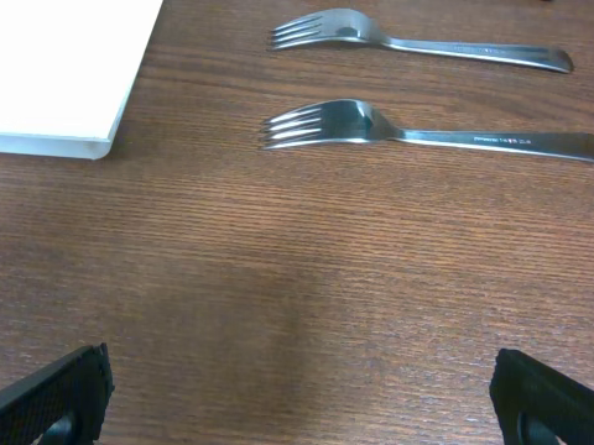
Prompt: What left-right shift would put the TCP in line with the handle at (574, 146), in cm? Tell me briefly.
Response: 15.4 centimetres right, more or less.

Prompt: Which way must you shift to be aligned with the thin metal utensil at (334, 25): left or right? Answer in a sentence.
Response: That's right.

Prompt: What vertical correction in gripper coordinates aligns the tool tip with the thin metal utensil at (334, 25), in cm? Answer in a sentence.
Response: Go 7.9 centimetres up.

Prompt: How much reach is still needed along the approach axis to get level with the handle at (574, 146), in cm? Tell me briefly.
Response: 14.8 centimetres from the fingertips.

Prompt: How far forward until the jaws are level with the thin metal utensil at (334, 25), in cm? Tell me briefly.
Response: Approx. 20.6 centimetres.

